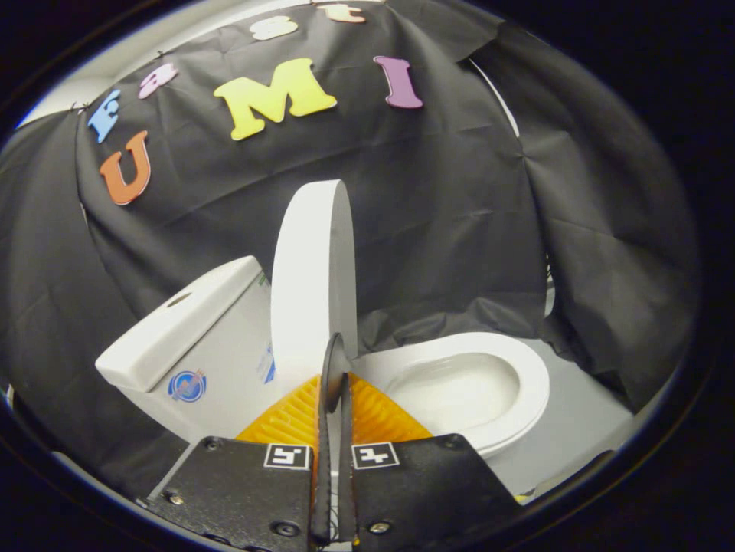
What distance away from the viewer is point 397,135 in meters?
0.77

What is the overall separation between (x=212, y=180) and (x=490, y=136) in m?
1.08

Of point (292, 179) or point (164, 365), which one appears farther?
point (292, 179)

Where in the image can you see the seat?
(532, 382)

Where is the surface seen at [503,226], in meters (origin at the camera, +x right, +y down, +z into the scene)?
(0.578, -0.235, 0.904)

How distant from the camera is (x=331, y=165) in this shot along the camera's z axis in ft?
2.60

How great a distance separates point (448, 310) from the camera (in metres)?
1.10

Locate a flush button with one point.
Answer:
(178,299)

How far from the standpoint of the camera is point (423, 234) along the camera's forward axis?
0.96 meters

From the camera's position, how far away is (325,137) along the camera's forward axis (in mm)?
740

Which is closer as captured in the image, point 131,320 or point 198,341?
point 198,341

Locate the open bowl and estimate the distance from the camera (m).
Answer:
(452,391), 0.451 m

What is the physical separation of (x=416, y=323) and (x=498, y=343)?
67.1cm

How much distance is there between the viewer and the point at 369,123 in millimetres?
736

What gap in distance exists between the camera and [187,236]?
0.77m

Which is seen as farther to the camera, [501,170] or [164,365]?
[501,170]

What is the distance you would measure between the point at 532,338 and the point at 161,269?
1678 mm

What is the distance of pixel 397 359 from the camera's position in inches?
18.68

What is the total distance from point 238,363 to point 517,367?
49.2cm

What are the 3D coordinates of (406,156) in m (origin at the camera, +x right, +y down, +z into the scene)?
(0.162, -0.509, 0.818)
